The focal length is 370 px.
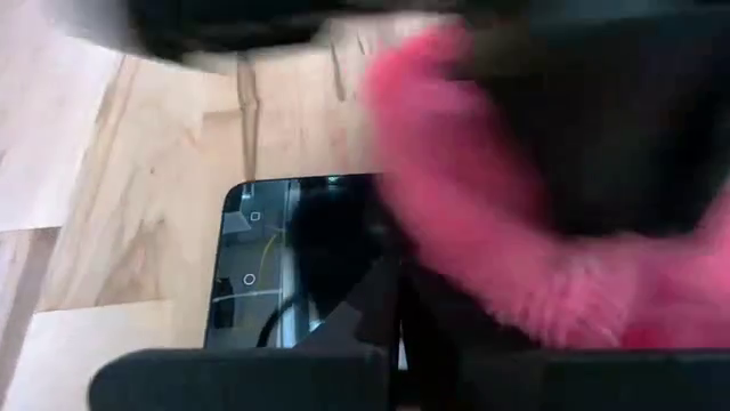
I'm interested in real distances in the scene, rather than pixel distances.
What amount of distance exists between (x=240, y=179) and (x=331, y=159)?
0.03 metres

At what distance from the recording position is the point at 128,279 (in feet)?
0.35

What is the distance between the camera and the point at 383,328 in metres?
0.06

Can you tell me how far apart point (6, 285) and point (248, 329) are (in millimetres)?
75

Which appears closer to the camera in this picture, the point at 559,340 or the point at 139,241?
the point at 559,340

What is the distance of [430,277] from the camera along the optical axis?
0.09 m

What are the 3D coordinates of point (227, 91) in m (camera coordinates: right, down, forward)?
(-0.051, -0.043, 0.134)

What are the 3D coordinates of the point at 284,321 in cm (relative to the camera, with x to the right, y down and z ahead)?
(-2.2, 2.9, 9.7)

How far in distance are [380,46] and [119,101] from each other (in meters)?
0.10

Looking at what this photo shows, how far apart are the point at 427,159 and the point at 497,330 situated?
0.06m

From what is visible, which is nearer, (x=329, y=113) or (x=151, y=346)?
(x=151, y=346)

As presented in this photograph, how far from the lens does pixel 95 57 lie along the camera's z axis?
0.14 meters

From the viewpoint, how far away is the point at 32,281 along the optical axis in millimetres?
107

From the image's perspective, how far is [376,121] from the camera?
0.399 ft

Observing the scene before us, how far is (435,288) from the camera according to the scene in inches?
3.21

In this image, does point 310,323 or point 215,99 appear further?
point 215,99

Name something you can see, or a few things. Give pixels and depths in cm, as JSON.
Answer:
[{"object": "black smartphone", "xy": [290, 257], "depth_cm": 10.5}]

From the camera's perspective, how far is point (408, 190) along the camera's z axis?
0.339 ft
